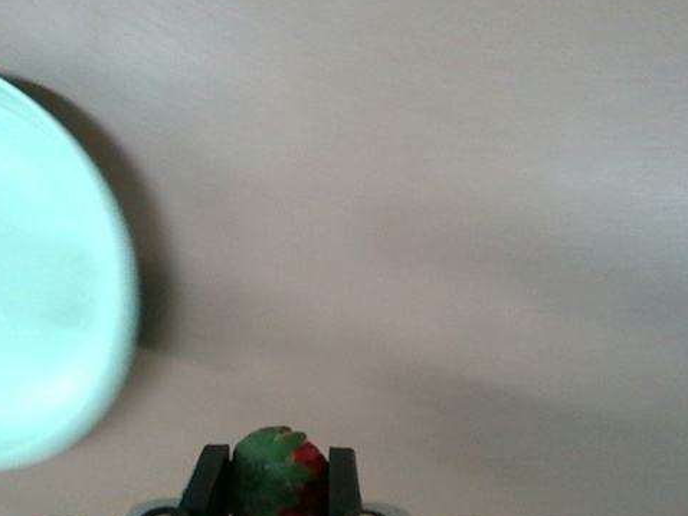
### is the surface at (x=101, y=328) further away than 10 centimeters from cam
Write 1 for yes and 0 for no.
1

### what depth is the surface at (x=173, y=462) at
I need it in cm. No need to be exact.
About 28 centimeters.

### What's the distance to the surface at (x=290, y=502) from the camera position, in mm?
I'd say 137 millimeters.

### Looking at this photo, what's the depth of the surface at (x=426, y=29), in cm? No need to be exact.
About 24 centimeters from the camera.

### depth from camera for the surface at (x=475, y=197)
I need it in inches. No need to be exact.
I'd say 10 inches.

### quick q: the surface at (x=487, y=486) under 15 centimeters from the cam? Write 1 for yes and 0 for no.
0

